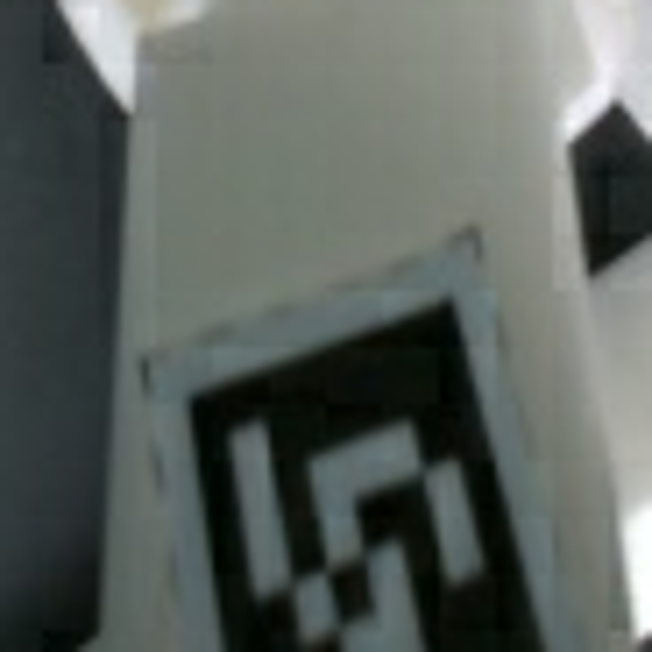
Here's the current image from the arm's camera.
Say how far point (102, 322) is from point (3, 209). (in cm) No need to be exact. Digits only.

2

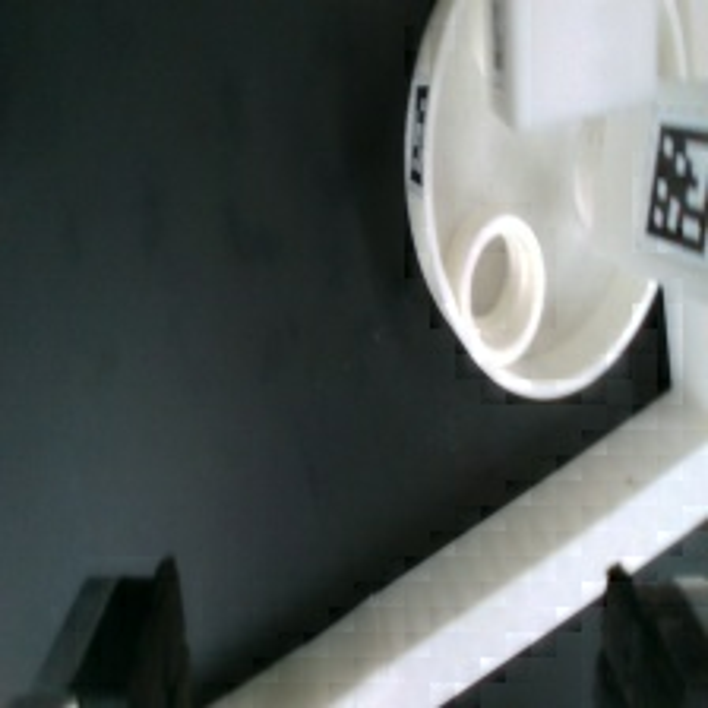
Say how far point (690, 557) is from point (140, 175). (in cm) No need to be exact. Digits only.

28

